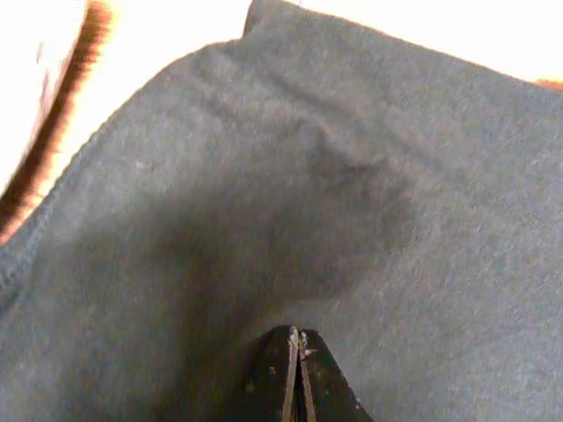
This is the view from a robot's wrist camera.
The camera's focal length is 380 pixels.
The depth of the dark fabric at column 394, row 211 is 12 cm.
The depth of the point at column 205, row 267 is 12 cm.
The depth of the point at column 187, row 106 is 13 cm.
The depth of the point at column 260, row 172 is 13 cm.
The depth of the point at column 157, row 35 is 14 cm.
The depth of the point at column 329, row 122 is 13 cm.
